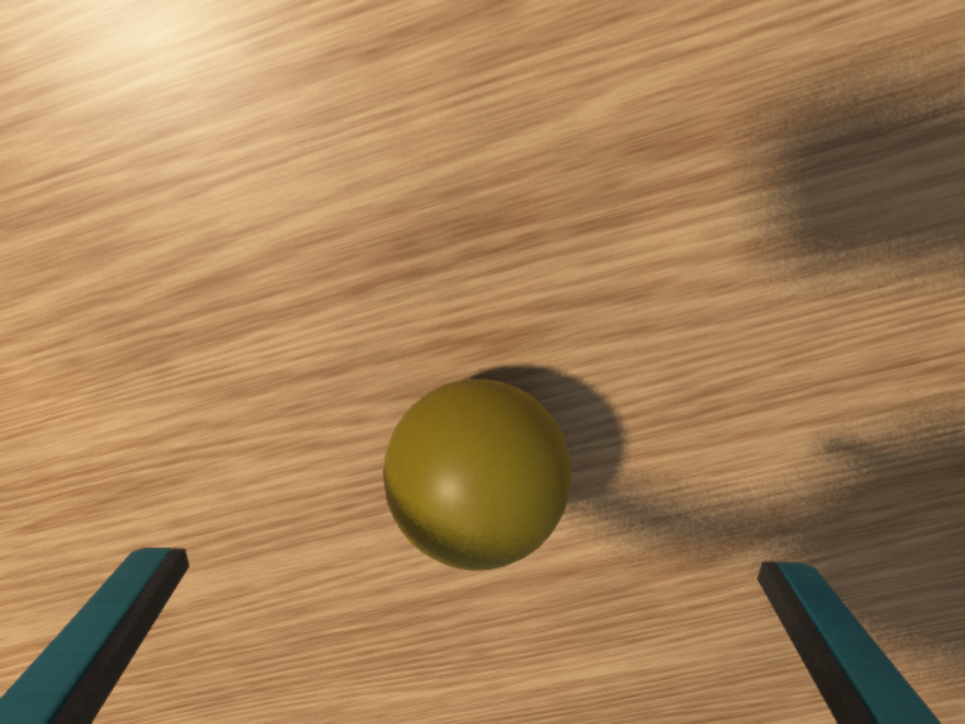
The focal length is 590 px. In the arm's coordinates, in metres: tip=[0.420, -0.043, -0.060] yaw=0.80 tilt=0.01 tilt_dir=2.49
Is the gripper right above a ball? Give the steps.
Ball: pixel (477, 474)
Going straight down, the gripper lands at: (476, 479)
Offset right in the picture ≈ 0.000 m
Offset up in the picture ≈ 0.000 m
Picture right, in the arm's axes = (cos(yaw), sin(yaw)) = (cos(0.80), sin(0.80)) = (0.697, 0.717)
Picture up, in the arm's axes = (-sin(yaw), cos(yaw)) = (-0.717, 0.697)
Move = offset right * picture right + offset up * picture up = 0.000 * (0.697, 0.717) + 0.000 * (-0.717, 0.697) = (0.000, 0.000) m
New position = tip + move = (0.420, -0.043) + (0.000, 0.000) = (0.420, -0.043) m
Distance to move = sqrt(0.000^2 + 0.000^2) = 0.000 m
Lined up (within 0.02 m)? 0.000 < 0.02, so yes
